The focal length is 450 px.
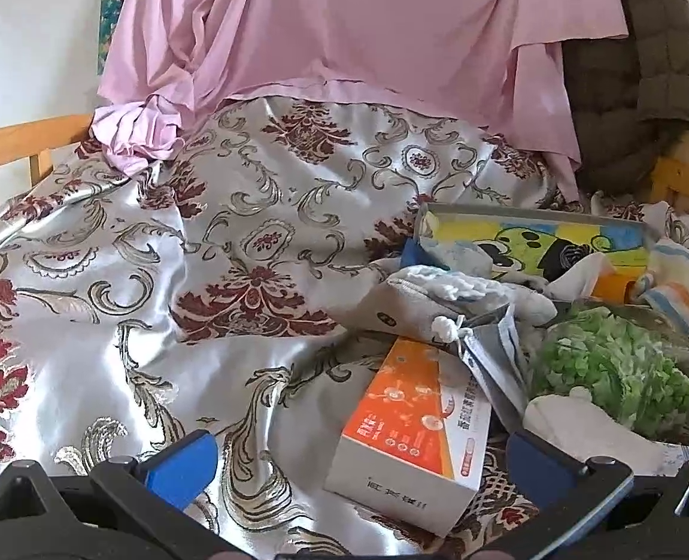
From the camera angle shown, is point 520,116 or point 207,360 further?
point 520,116

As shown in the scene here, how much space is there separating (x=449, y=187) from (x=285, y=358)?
1.503 feet

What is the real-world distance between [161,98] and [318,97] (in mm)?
379

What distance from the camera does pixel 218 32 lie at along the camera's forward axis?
36.53 inches

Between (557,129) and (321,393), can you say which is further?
(557,129)

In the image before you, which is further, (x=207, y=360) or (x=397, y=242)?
(x=397, y=242)

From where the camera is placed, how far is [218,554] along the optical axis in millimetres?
58

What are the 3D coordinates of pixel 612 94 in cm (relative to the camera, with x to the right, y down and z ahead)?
(52.6, -38.8, 72.7)

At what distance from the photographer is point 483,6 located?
3.134 ft

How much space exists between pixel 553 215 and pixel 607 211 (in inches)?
7.22

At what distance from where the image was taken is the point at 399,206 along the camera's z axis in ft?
2.07

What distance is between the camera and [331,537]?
196mm

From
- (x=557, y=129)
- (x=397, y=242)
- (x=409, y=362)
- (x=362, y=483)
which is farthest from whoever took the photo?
(x=557, y=129)

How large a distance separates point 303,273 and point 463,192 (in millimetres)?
322

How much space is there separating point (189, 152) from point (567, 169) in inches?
26.48

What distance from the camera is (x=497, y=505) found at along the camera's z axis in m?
0.21

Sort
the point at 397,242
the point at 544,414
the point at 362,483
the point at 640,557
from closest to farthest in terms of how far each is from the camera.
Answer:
the point at 640,557, the point at 362,483, the point at 544,414, the point at 397,242

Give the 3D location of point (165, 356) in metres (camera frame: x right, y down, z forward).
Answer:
(-0.130, 0.053, 0.304)

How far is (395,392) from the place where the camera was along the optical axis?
0.26 meters

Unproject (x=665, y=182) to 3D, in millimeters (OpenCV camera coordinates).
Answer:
(592, -199, 666)

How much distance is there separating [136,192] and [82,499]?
0.53 metres

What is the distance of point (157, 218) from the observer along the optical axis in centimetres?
48.4

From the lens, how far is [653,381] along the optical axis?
0.874 feet
